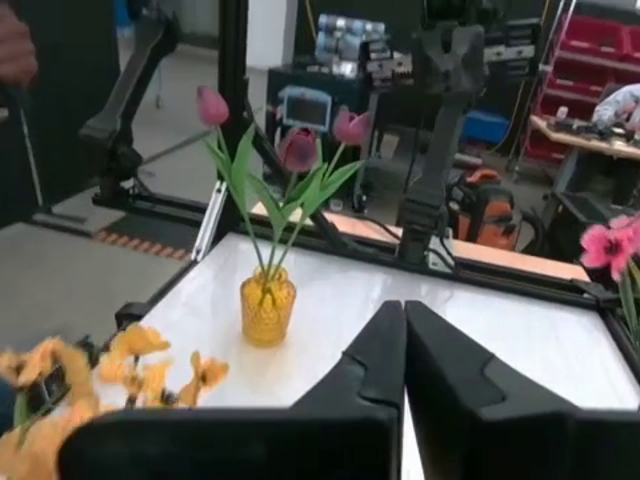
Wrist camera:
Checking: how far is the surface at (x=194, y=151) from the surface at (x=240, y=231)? roughly 124.6 inches
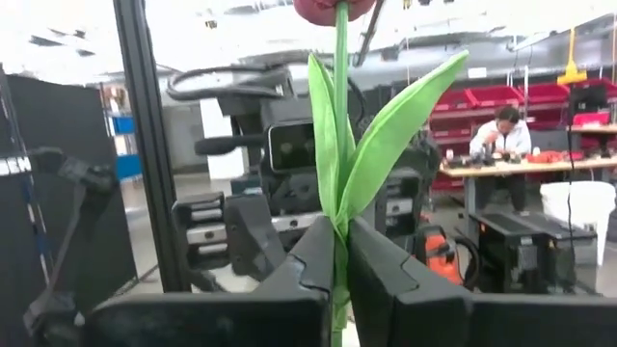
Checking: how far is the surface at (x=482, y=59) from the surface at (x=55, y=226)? roughly 196.9 inches
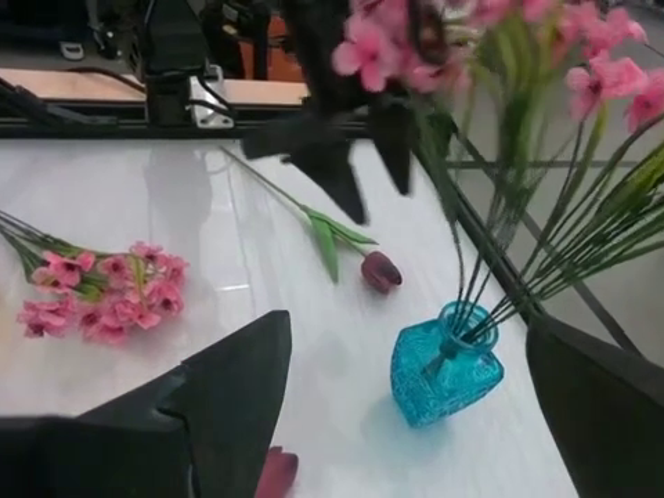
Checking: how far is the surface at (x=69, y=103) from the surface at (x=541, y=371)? roughly 28.2 inches
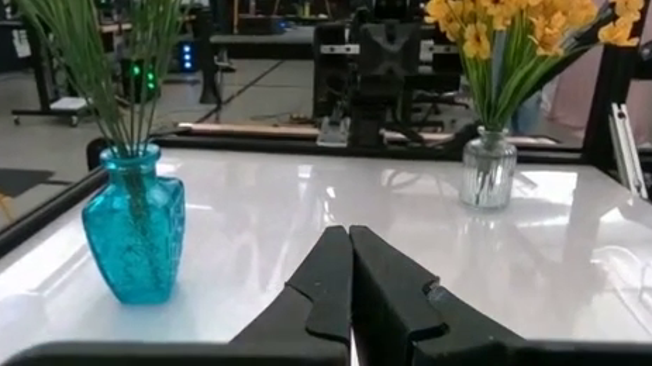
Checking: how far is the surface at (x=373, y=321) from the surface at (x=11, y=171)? roughly 129.9 inches
